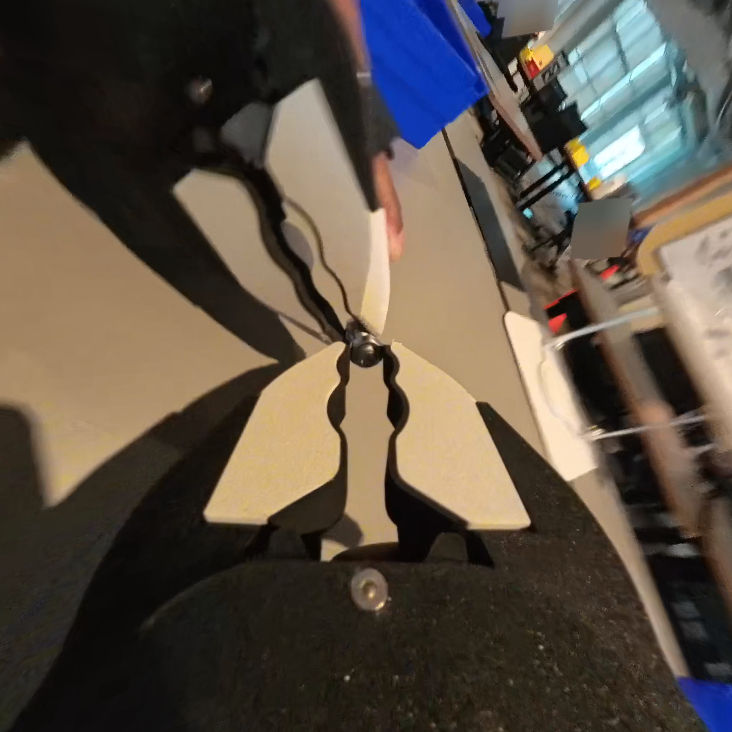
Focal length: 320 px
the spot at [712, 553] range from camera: 1.093 m
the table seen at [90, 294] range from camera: 0.136 m
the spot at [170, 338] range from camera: 0.151 m
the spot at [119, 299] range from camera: 0.143 m
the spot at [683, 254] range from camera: 0.391 m
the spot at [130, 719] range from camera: 0.037 m
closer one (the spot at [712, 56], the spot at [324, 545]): the spot at [324, 545]
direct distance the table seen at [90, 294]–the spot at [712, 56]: 7.906 m
